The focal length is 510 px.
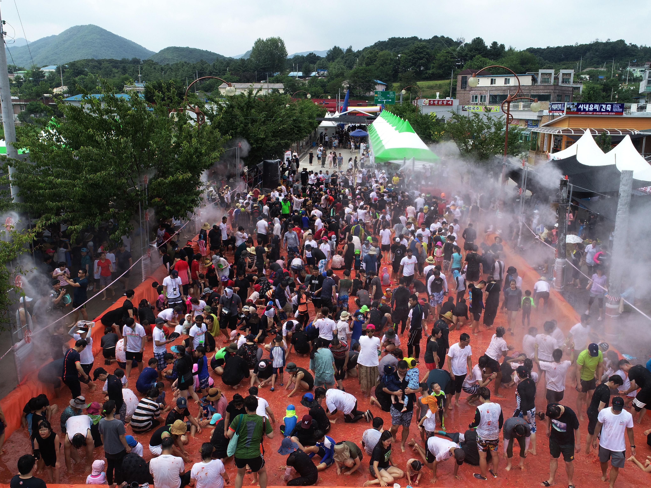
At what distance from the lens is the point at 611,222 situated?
15032 millimetres

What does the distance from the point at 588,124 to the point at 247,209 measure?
31165mm

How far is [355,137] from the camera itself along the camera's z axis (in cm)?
4624

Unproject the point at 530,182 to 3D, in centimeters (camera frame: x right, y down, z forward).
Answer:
(845, -253, 2074)

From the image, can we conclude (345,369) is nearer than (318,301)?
Yes

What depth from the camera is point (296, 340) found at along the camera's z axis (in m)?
9.37

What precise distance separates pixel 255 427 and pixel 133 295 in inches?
247

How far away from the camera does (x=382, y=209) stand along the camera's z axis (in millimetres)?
17903

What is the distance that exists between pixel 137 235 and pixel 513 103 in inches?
2044

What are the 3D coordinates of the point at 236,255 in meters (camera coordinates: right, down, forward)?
(-2.23, 0.30, 12.92)

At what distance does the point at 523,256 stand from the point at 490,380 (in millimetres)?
8701

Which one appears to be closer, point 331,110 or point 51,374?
point 51,374

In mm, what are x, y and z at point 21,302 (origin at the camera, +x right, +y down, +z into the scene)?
(-4765, 913, 8246)

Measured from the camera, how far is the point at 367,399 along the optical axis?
27.3 ft

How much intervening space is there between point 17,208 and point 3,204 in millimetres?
518

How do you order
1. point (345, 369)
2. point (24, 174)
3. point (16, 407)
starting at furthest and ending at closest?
point (24, 174), point (345, 369), point (16, 407)

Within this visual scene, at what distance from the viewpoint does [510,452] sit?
21.3 ft

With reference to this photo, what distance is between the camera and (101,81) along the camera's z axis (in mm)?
12286

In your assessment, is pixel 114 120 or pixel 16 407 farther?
pixel 114 120

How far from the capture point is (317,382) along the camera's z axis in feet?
27.2

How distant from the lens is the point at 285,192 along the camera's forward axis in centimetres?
1944

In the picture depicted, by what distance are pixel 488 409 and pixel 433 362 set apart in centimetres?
186

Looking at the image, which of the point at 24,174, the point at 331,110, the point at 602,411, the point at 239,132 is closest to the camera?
the point at 602,411
